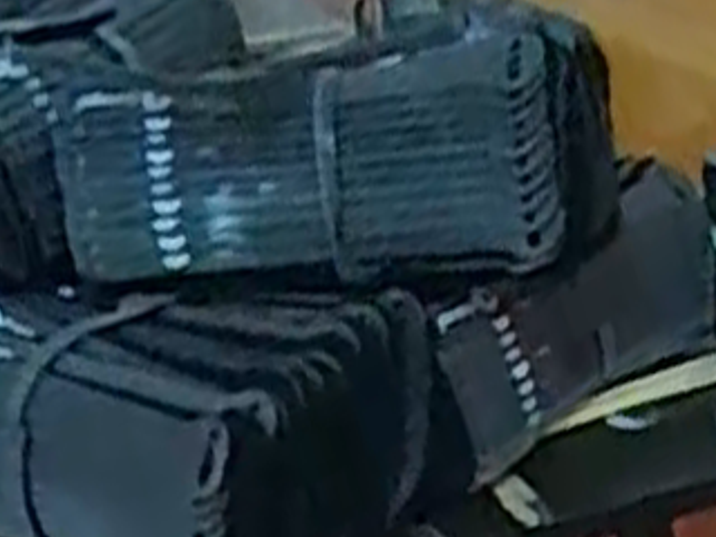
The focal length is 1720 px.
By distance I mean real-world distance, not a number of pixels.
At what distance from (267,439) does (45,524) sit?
99 millimetres

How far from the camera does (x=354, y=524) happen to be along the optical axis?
630 mm

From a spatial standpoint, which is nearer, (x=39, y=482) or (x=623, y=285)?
(x=39, y=482)

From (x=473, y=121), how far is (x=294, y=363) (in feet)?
0.391

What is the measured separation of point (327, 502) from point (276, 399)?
0.046m

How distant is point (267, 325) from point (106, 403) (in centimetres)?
7.4

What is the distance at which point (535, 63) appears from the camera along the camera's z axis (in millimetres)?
666

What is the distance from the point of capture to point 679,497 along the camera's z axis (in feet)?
2.331

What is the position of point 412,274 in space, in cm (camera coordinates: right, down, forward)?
(2.1, 0.2, 66.1)

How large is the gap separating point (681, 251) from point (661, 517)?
123 millimetres

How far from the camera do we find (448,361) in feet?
2.198

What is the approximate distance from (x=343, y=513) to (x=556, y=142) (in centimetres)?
16.4

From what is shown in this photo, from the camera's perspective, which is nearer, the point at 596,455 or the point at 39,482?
the point at 39,482

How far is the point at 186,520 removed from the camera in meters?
0.587

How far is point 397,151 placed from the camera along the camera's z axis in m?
0.668

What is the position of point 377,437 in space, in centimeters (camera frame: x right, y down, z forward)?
(0.7, 6.3, 64.2)

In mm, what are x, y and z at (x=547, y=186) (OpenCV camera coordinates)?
(72, -31, 649)

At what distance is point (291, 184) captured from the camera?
66.9 cm

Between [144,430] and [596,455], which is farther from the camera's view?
[596,455]

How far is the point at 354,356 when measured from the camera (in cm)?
63.4

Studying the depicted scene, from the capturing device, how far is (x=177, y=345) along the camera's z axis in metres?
0.654
